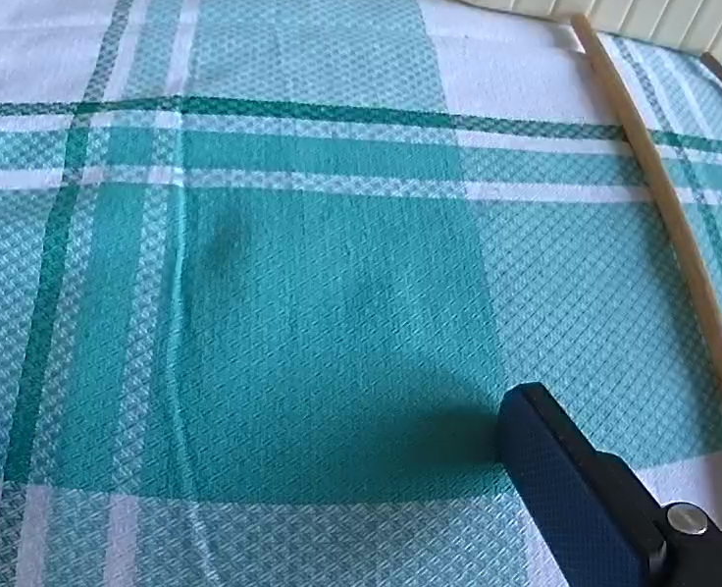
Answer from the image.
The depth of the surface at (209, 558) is 0.098 meters.
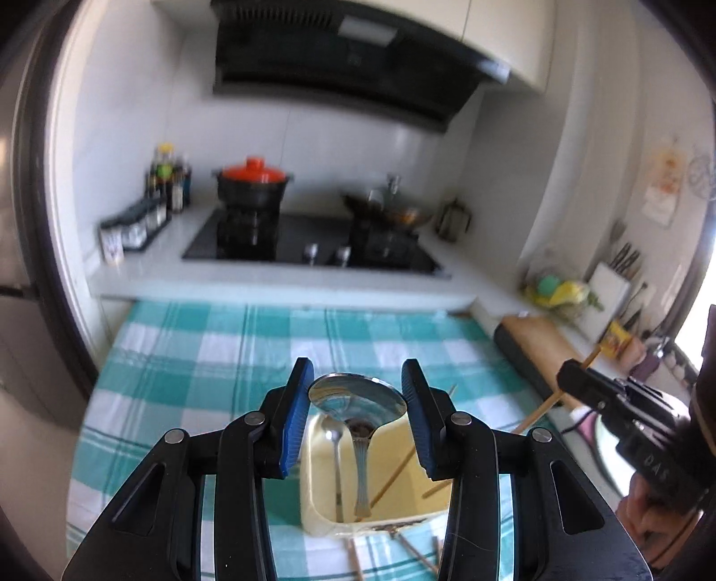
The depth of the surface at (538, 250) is 0.809 meters.
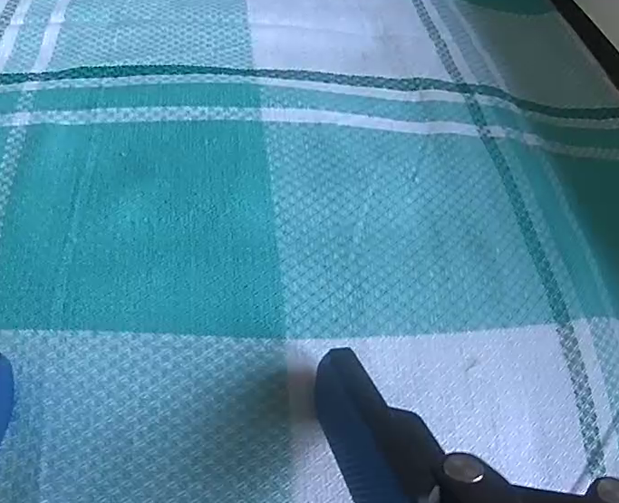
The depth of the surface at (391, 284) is 0.146 meters.
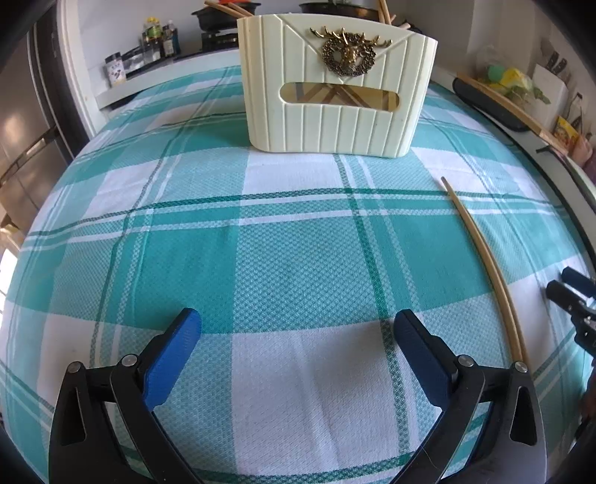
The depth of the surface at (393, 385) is 0.090 meters.
